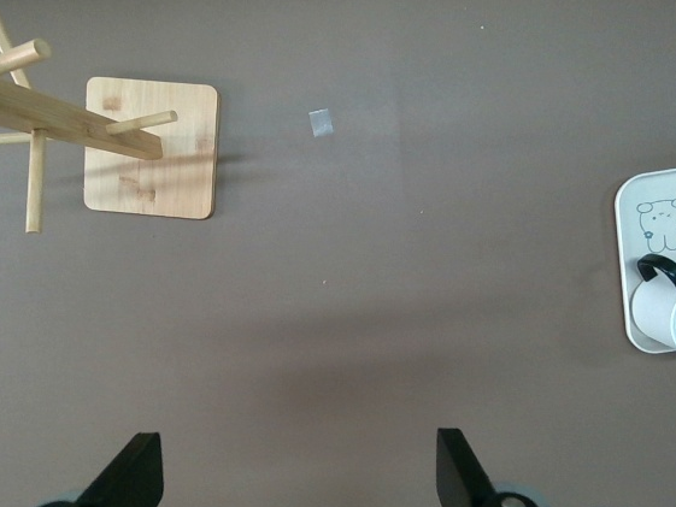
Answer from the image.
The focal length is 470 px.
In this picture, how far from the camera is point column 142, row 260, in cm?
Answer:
Depth: 58 cm.
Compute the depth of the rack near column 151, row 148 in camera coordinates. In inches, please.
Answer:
21 in, roughly.
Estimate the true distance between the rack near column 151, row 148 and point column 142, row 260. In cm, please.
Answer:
That's roughly 14 cm.
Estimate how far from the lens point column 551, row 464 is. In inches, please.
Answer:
I'd estimate 23 in.
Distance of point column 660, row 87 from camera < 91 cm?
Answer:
Yes
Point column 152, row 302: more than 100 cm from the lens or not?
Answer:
No
